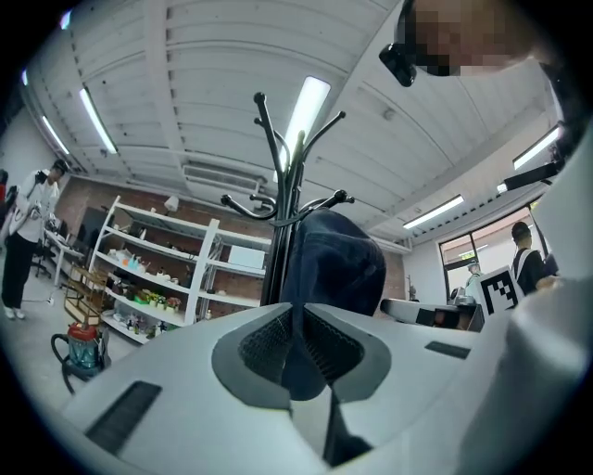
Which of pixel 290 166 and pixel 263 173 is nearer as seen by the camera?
pixel 290 166

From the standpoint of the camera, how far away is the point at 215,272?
81.09 inches

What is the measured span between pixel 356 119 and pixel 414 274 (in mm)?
4161

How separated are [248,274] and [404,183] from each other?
9.670 feet

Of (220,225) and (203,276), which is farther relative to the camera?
(220,225)

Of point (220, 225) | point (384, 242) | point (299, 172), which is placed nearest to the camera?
point (299, 172)

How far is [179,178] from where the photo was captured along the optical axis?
7.174 feet

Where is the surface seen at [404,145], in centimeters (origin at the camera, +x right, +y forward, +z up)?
(128.7, 130.8, 111.8)

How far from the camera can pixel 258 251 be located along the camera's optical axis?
187.1 cm

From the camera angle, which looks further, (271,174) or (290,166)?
(271,174)

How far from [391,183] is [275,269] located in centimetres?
242.6

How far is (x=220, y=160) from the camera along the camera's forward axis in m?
1.63

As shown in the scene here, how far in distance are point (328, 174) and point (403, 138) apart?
1.13m

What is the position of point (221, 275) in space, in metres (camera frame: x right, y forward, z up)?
(-1.279, 2.104, -0.643)

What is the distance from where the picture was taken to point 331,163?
1805 mm

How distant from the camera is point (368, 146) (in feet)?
4.78

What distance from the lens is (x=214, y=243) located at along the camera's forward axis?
7.093ft

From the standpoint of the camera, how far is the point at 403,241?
3.70 m

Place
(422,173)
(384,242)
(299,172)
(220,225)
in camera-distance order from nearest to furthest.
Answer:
(299,172) → (422,173) → (220,225) → (384,242)

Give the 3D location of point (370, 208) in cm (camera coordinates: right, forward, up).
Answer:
(137.4, 254.6, 54.3)

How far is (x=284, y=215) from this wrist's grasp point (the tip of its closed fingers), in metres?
0.20

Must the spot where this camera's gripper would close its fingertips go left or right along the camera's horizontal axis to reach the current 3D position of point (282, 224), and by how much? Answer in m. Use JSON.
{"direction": "left", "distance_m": 0.042}

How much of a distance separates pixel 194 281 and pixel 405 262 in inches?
199.04

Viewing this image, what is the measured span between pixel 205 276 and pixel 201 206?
1.35 metres

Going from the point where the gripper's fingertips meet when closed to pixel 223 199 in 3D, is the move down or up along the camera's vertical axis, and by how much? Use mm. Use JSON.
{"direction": "up", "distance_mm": 126}

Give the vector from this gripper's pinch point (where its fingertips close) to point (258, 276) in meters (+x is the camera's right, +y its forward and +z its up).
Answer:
(-0.702, 2.194, -0.646)

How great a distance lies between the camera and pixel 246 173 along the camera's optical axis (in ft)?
6.41
